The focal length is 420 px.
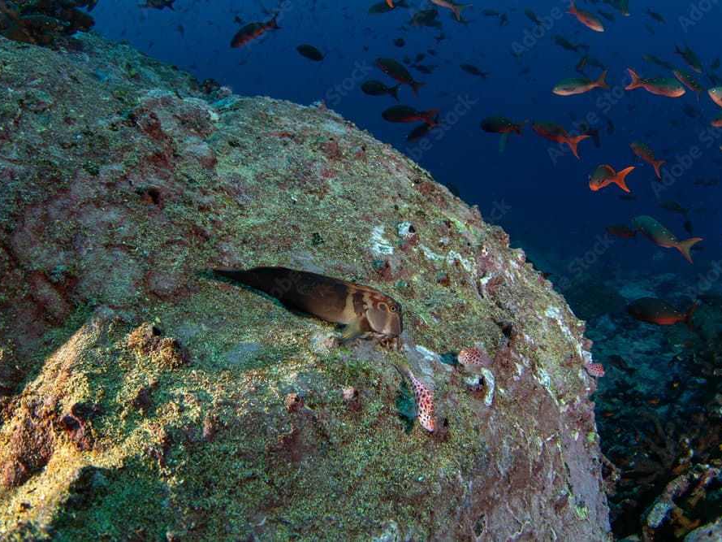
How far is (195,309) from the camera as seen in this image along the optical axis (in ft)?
7.61

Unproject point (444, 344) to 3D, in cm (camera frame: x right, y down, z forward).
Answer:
(54, 47, 272)

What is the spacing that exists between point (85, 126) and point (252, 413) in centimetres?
213

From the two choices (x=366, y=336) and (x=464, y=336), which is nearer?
(x=366, y=336)

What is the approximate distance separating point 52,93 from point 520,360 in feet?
11.8

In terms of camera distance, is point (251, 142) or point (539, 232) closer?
point (251, 142)

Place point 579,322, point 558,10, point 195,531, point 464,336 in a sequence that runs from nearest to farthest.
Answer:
point 195,531, point 464,336, point 579,322, point 558,10

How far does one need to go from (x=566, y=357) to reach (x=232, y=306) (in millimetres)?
2867

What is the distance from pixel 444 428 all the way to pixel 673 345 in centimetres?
1020

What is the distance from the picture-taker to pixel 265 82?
77.2 metres

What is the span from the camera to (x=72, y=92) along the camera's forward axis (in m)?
2.89

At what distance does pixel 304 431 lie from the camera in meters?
1.92

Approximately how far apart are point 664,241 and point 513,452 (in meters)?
6.22

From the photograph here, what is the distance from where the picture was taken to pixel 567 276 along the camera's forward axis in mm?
18855

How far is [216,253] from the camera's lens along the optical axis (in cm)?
259

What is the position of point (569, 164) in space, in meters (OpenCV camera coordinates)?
(34.08, -17.38, 68.43)

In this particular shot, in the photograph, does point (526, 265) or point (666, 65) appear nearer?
point (526, 265)

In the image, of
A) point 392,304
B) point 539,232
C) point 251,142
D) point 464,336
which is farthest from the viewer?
point 539,232

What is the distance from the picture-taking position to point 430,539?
199cm

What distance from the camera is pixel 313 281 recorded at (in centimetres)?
240

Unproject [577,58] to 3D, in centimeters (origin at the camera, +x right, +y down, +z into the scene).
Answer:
(3848, -3775, 7462)

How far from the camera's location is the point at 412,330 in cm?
268

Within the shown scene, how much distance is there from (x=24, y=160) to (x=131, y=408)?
1.57 meters
